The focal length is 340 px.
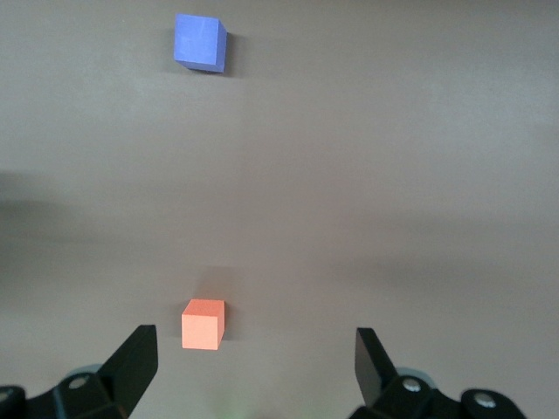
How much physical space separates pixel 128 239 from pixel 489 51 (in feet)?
2.187

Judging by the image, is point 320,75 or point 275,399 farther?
point 275,399

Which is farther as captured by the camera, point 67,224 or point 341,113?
point 67,224

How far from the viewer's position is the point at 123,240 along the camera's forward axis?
0.595 m

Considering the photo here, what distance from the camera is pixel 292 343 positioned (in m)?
0.636

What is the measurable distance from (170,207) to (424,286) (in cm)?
47.1

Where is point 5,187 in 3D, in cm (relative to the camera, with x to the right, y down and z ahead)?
(-47.4, -4.1, 57.5)

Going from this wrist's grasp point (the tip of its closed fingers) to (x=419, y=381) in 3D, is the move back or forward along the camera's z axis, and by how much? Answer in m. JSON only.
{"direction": "back", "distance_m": 0.057}

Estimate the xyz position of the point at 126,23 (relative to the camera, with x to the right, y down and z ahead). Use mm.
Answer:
(-240, -290, 516)

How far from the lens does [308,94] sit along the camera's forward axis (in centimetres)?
53.7

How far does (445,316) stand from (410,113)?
14.62 inches

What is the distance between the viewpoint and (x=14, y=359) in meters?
0.649

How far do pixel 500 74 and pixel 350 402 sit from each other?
2.113ft

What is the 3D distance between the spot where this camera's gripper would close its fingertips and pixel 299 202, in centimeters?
42.0

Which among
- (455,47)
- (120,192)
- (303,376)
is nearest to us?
(455,47)

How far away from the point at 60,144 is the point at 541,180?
0.804 meters

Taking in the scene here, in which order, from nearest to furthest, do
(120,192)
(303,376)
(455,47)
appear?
(455,47), (120,192), (303,376)

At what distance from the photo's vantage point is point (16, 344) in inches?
25.26

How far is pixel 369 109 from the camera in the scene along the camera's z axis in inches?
21.25

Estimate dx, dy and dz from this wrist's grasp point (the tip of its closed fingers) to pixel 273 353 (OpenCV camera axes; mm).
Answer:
(-4, 213, 477)

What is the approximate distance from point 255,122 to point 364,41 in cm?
21.0

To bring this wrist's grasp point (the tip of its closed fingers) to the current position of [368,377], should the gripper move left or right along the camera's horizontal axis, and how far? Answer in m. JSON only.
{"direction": "right", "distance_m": 0.044}

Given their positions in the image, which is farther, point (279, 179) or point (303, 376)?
point (303, 376)

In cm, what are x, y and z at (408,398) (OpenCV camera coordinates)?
(3.7, 5.5, 9.8)

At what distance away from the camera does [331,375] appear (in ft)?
2.132

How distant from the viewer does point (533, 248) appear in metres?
0.587

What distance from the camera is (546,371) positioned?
0.640 m
